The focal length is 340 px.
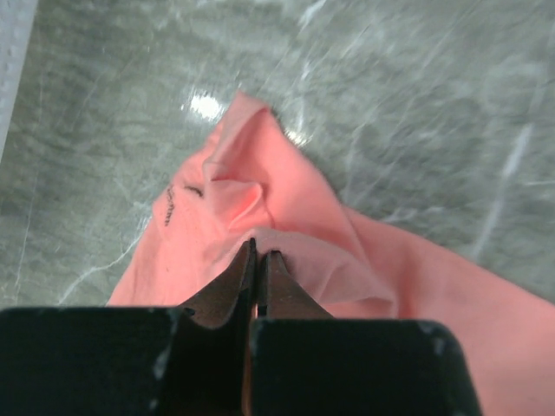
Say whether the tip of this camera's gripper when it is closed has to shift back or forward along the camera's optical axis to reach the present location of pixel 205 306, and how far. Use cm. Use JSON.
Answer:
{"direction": "back", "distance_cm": 6.9}

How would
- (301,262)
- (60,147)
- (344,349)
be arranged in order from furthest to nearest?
(60,147) > (301,262) > (344,349)

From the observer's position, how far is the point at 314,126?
0.205 meters

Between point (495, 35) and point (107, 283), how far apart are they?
287 mm

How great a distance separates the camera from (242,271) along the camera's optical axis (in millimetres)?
107

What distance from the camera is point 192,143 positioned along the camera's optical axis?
21.5cm

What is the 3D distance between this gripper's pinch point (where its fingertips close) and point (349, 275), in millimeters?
54

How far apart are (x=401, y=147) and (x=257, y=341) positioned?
19.2 centimetres

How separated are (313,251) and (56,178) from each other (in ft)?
0.610

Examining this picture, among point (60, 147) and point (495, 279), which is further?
point (60, 147)

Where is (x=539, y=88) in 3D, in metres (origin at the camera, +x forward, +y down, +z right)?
(0.187, -0.068, 0.147)

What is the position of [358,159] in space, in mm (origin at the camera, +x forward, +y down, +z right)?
(205, -31, 50)

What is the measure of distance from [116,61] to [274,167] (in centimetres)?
12.2

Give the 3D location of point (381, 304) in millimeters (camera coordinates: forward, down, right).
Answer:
(209, 58, 65)

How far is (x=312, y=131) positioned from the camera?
0.205 m

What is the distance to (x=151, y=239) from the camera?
0.717ft

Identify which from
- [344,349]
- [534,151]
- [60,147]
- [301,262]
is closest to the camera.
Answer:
[344,349]

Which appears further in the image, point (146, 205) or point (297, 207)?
point (146, 205)

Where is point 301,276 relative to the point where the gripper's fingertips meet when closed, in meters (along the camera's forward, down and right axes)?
(0.004, 0.012, 0.017)

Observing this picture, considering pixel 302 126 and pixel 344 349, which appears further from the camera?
pixel 302 126

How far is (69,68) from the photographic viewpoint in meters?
0.217

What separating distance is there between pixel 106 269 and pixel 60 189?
63mm

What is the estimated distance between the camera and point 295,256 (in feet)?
0.484

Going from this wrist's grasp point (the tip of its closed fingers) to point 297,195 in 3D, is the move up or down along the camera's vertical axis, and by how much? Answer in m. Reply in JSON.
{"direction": "up", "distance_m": 0.026}

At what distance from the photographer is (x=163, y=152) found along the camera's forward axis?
21.8cm

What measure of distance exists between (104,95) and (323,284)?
0.181m

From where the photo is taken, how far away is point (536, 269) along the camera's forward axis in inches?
7.95
